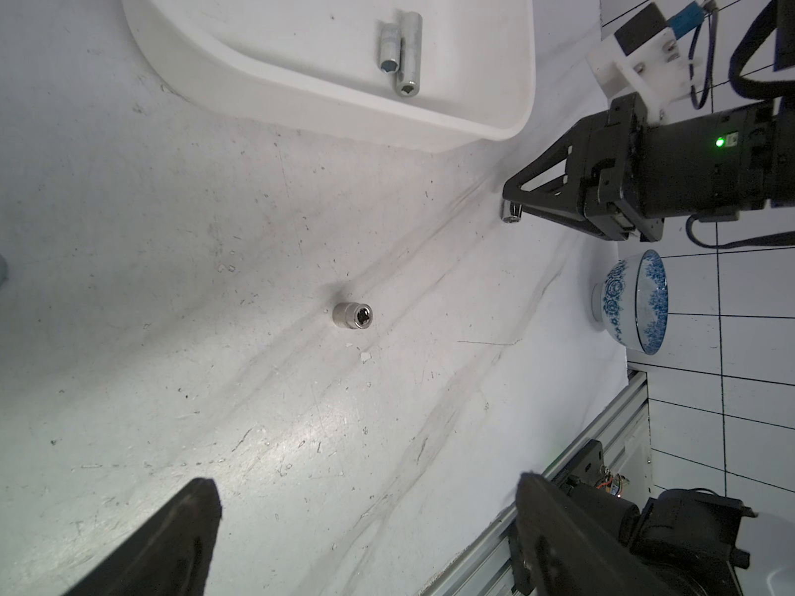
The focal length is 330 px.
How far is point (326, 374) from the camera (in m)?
0.21
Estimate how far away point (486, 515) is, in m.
0.32
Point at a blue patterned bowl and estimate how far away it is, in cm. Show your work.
Pixel: (632, 305)
Edges: (630, 257), (630, 348)
Size in the image = 348 - 257 = 91 px
Real size ~ 10.2 cm
Distance = focal length * real size / size in the image = 330 * 10.2 / 91 = 37.0 cm
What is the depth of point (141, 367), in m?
0.16
